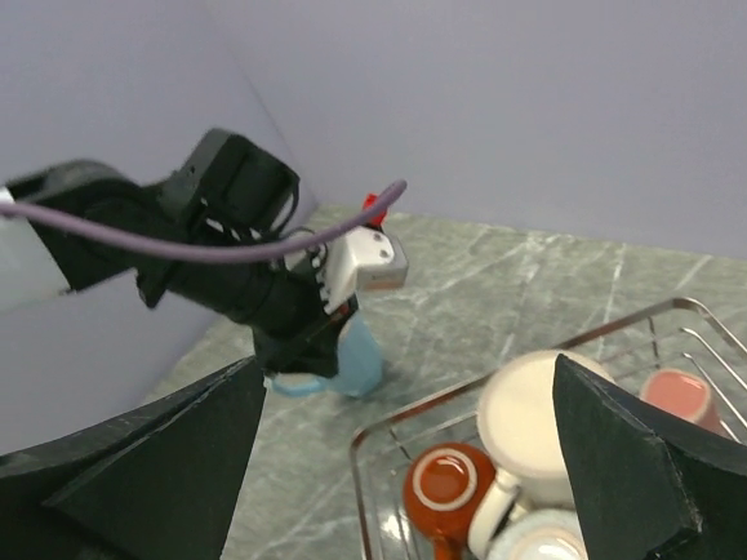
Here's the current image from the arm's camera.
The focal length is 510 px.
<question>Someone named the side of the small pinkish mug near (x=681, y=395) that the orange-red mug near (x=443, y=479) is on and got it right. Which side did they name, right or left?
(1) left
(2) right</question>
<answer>1</answer>
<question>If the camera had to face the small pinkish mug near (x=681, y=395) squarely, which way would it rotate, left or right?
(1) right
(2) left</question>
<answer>1</answer>
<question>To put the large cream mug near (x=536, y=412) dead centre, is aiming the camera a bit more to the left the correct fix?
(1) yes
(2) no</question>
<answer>2</answer>
